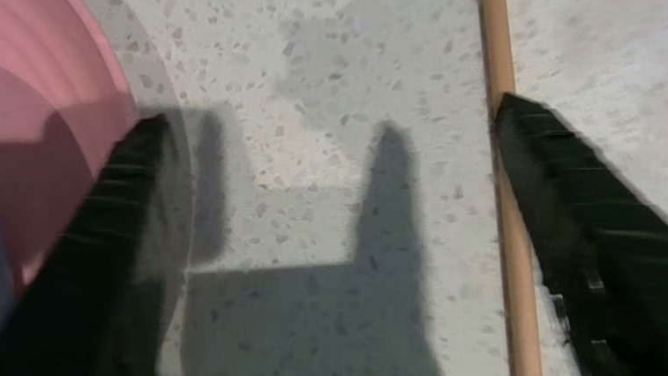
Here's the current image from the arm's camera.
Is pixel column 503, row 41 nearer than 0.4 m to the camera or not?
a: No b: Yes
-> b
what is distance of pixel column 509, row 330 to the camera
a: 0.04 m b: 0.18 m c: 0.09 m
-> b
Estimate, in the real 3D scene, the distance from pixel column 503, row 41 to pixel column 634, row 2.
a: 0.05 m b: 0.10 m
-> a
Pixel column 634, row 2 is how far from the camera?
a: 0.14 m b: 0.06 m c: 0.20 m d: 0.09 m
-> c
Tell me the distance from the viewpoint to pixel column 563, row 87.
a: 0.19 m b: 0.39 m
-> a
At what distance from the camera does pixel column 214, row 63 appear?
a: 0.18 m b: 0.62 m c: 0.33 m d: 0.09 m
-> a
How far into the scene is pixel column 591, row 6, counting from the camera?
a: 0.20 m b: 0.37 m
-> a
